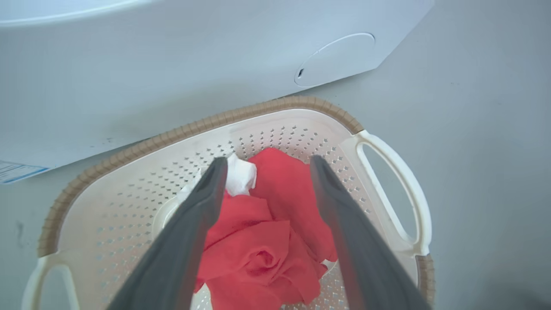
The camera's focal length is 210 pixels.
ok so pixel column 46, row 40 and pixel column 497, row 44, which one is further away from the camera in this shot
Pixel column 497, row 44 lies farther out.
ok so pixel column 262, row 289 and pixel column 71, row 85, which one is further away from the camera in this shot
Pixel column 262, row 289 lies farther out.
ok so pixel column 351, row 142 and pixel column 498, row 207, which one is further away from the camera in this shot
Pixel column 498, row 207 lies farther out.
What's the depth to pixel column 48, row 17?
It's about 122 mm away.
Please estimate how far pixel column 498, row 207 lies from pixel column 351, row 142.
Estimated: 328 mm.
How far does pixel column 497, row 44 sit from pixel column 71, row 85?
~699 mm
